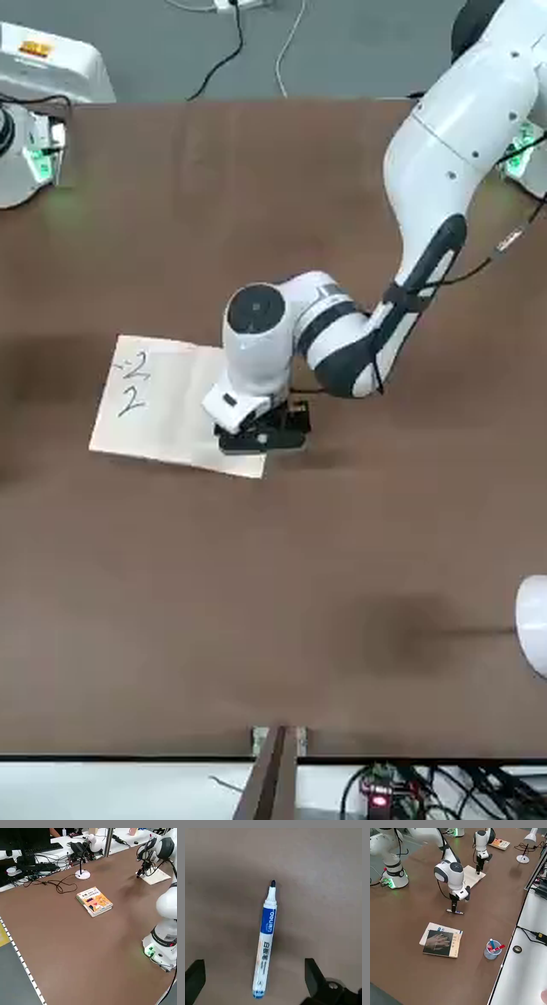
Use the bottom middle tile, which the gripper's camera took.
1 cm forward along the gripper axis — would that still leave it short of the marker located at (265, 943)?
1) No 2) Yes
2)
